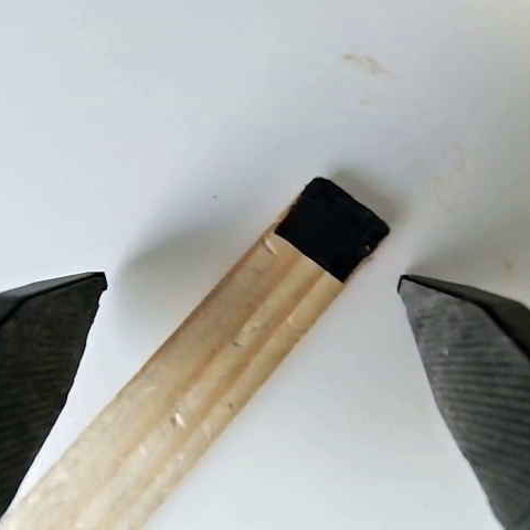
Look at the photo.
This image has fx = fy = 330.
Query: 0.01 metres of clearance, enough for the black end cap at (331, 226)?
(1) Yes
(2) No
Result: 2
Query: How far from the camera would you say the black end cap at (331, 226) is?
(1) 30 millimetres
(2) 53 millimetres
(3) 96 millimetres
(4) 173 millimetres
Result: 3
